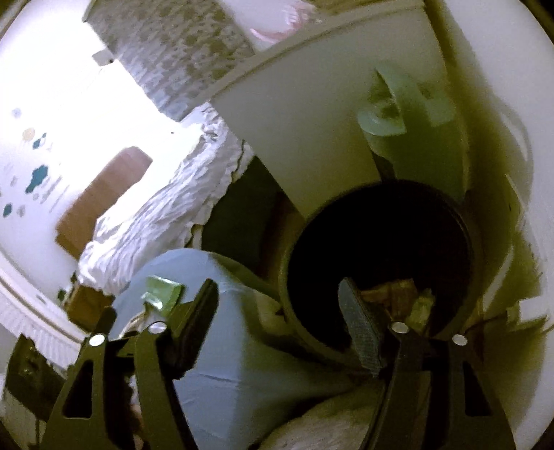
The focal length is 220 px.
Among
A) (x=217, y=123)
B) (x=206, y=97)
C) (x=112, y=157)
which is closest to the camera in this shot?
(x=206, y=97)

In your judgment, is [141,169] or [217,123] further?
[141,169]

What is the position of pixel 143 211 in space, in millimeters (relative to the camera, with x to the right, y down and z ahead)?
(-997, -104, 1464)

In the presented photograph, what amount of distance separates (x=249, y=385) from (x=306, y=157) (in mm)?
547

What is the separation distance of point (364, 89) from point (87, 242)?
269.1 cm

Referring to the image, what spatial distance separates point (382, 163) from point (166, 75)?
2.158m

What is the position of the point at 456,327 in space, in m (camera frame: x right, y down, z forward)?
(0.179, 0.100, 0.151)

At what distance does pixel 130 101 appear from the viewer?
1.864 meters

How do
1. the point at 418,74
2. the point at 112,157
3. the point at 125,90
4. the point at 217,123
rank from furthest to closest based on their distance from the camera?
the point at 112,157, the point at 125,90, the point at 217,123, the point at 418,74

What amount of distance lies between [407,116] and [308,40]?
27.6 cm

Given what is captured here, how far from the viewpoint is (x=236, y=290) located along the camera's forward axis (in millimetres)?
275

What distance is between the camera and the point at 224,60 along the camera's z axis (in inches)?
54.92

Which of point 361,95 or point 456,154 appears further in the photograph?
point 361,95

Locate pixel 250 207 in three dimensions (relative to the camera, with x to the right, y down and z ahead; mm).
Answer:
(-114, -75, 963)

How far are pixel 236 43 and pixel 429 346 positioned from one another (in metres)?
1.900

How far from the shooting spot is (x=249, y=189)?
981 millimetres

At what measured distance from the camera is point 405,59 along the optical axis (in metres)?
0.302

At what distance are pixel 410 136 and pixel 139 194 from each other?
90.85 inches

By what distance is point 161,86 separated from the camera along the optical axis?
166.2cm

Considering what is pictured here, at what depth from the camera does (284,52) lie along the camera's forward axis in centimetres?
37.1

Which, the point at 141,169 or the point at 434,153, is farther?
the point at 141,169

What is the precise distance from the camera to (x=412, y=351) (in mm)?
59

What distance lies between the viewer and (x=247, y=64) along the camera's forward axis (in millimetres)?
406
